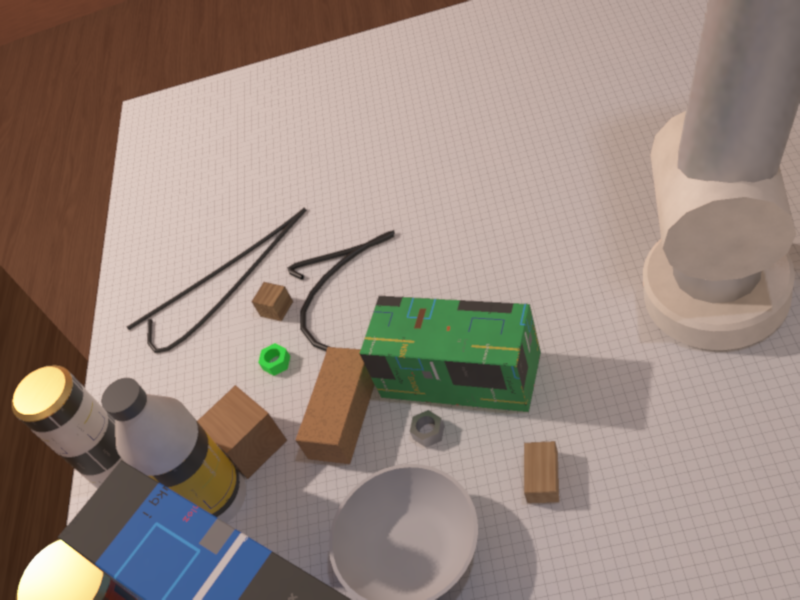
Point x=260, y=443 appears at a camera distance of 0.787 m.
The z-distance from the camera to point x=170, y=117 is 1.160 m.
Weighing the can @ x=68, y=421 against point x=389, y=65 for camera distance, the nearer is the can @ x=68, y=421.
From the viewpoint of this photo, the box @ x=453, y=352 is 0.736 m away.
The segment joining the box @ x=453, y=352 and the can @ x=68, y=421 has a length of 0.318 m.
